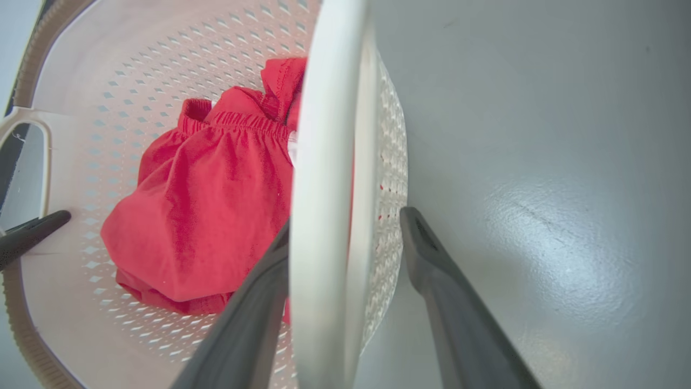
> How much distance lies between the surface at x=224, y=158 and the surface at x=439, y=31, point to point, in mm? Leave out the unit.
172
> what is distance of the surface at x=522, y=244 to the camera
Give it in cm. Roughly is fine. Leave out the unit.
16
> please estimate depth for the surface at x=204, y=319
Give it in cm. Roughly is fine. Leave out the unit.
19
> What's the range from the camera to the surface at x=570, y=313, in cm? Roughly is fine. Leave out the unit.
14
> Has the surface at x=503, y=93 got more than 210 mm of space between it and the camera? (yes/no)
No.
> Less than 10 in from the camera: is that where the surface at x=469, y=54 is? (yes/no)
Yes.
